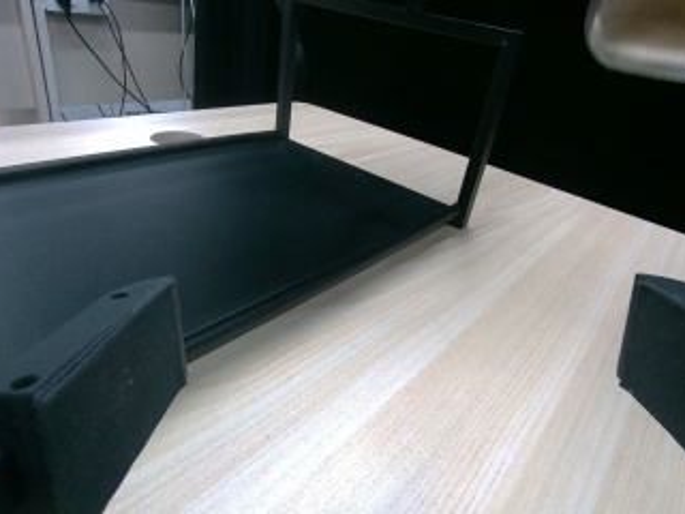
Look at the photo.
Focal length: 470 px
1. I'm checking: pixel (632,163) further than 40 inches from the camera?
no
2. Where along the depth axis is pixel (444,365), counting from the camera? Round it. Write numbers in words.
eight inches
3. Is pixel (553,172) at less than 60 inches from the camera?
yes
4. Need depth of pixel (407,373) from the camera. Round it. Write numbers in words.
eight inches
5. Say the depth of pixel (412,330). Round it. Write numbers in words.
nine inches
